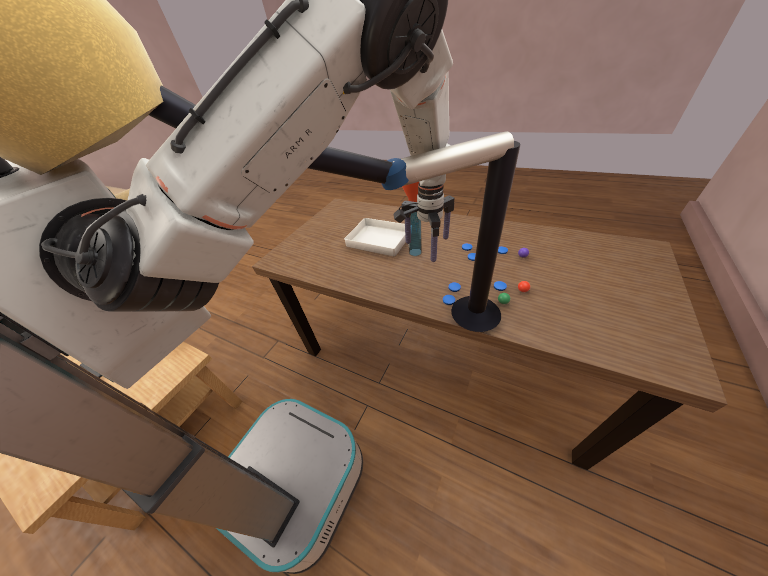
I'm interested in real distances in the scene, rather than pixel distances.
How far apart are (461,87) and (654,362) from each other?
5.089m

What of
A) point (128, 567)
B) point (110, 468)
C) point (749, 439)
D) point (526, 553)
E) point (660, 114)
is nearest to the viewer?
point (110, 468)

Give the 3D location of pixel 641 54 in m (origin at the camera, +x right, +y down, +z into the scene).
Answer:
(3.197, -2.899, 3.418)

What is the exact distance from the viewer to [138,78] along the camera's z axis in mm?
296

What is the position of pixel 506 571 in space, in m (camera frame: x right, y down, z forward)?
(0.446, 1.033, 1.003)

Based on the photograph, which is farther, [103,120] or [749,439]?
[749,439]

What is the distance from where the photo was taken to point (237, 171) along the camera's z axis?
26.2cm

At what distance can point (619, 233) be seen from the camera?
2.333 m

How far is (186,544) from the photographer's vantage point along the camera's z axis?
1160 mm

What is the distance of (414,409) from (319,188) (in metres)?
3.199

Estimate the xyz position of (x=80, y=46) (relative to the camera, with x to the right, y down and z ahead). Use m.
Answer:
(-0.274, -0.218, 0.248)

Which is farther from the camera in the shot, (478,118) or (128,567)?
(478,118)

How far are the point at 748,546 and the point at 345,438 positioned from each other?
150.0 cm

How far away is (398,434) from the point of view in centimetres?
138.0

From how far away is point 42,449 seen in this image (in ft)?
1.235

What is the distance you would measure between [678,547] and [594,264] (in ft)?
3.502

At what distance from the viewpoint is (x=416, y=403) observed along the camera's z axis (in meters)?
1.482

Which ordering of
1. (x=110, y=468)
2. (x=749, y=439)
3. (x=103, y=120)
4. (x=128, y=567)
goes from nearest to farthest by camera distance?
(x=103, y=120), (x=110, y=468), (x=128, y=567), (x=749, y=439)

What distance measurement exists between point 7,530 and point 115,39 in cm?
223.6

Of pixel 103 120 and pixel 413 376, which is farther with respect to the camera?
pixel 413 376

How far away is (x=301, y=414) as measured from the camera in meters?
1.244

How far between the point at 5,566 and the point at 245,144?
86.28 inches

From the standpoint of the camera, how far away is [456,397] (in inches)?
58.32
